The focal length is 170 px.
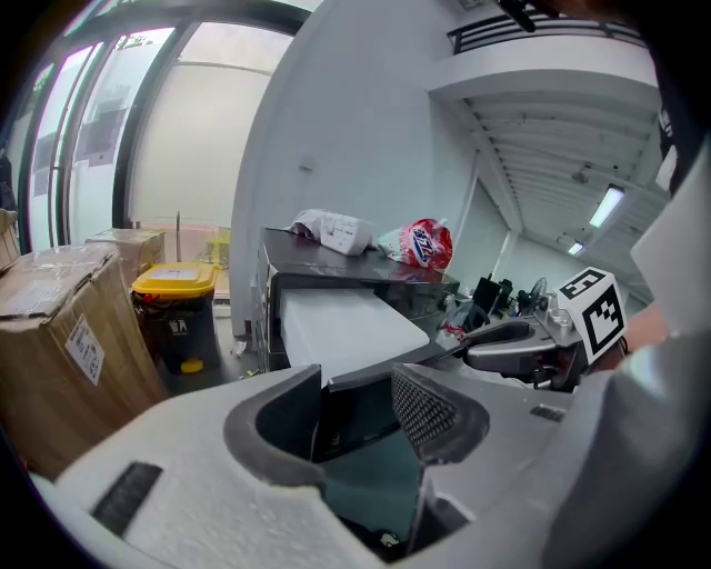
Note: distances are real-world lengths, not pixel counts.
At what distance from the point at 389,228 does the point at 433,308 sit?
1065 millimetres

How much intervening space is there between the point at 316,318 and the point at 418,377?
10.2cm

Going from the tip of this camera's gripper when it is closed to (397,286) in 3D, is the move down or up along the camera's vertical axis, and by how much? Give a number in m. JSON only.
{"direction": "up", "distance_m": 0.045}

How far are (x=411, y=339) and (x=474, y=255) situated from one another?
11.273 feet

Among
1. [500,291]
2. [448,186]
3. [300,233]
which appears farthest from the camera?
[500,291]

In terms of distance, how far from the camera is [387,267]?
41.2 centimetres

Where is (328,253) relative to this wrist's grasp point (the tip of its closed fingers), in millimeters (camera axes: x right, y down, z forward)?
(-72, -119, 277)

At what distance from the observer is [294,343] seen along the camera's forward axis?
139 mm

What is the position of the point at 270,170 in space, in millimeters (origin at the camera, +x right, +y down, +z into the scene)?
(-486, -640, 794)

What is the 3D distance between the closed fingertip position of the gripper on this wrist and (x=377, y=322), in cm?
5.5

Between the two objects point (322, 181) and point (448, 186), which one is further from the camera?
point (448, 186)

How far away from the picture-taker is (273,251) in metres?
0.29

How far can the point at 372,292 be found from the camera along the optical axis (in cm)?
28.6

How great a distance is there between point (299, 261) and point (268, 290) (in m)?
0.08

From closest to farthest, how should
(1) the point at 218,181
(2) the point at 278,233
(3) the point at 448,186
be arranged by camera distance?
(2) the point at 278,233
(1) the point at 218,181
(3) the point at 448,186

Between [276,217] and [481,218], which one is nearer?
[276,217]

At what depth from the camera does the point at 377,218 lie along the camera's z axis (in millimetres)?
1272

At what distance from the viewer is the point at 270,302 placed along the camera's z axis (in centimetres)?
21.3

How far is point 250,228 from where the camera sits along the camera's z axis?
2.820 ft

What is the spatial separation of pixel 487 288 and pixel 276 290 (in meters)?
3.30

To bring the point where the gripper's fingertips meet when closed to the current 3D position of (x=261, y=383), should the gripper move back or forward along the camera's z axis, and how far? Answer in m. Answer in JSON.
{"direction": "back", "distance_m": 0.046}

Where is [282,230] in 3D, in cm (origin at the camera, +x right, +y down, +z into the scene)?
(-27.2, -19.3, 58.3)

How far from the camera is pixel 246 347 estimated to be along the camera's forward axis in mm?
965

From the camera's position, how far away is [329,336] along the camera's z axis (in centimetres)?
13.6

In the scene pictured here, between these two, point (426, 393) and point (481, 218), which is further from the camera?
point (481, 218)

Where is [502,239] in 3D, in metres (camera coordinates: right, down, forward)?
(3.942, -1.138, 3.548)
